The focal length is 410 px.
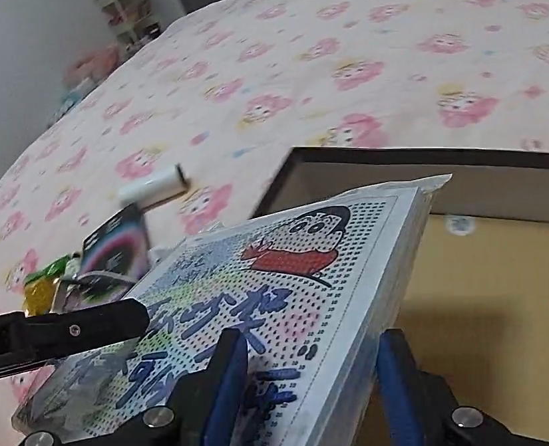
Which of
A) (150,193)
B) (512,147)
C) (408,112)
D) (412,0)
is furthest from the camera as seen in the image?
(412,0)

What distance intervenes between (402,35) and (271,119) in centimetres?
24.7

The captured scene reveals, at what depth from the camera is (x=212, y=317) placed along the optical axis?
0.142 meters

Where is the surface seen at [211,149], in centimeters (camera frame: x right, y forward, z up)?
(-8.6, 54.6, 9.9)

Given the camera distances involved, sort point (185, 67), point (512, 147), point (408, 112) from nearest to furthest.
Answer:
point (512, 147) → point (408, 112) → point (185, 67)

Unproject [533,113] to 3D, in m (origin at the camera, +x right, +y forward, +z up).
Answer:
(0.272, 0.362, 0.119)

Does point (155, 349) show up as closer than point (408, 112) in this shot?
Yes

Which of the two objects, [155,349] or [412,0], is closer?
[155,349]

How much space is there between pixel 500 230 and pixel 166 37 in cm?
105.3

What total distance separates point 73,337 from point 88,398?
27 mm

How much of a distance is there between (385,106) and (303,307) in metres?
0.396

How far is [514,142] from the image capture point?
0.350 m

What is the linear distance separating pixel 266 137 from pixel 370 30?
276mm

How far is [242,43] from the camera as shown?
0.769m

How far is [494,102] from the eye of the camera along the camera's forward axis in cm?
39.8

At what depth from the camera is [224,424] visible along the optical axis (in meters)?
0.080

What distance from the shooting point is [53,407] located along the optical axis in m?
0.149

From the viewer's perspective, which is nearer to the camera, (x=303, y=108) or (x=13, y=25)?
(x=303, y=108)

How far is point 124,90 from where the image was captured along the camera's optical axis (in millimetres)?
882

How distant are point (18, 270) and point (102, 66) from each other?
6.089 feet

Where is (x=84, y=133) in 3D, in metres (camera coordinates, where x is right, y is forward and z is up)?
(-0.412, 0.804, 0.192)

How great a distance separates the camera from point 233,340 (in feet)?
0.345

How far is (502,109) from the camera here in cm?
38.6
